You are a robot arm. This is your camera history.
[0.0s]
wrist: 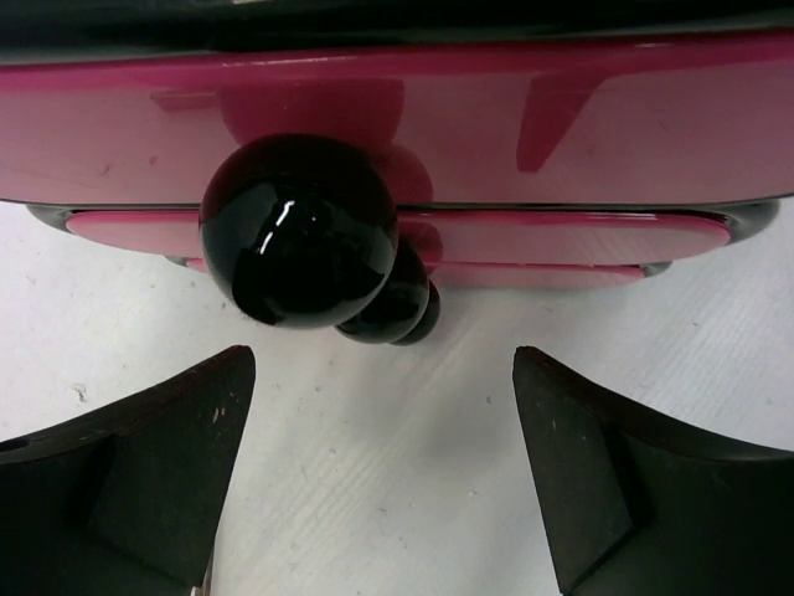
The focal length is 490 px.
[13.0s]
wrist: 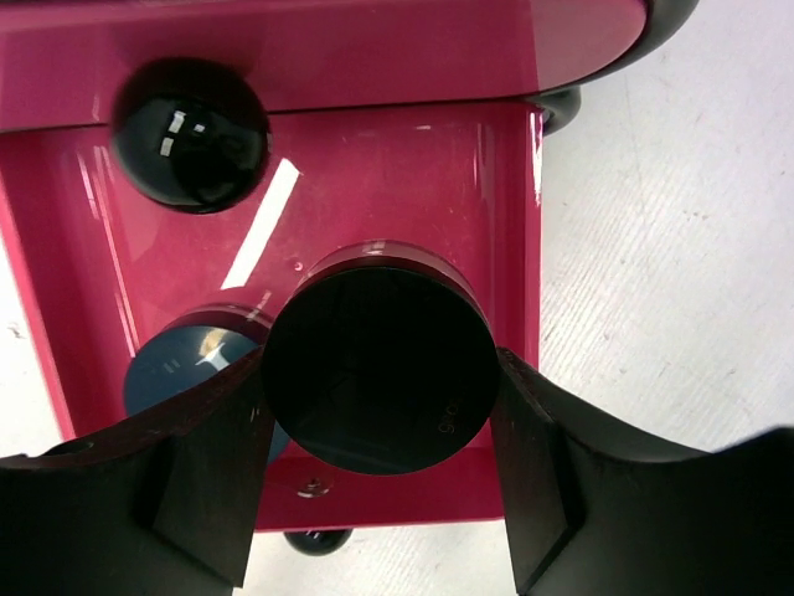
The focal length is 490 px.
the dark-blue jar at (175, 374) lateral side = left
